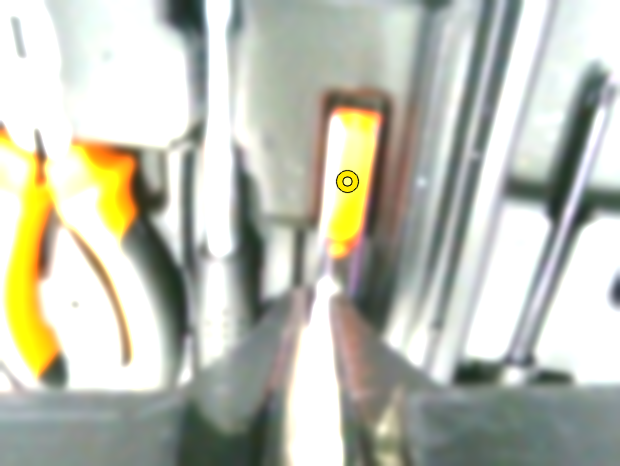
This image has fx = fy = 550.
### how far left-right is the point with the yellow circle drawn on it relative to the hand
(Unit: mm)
Right 8 mm

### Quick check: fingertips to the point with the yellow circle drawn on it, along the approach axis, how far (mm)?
12 mm

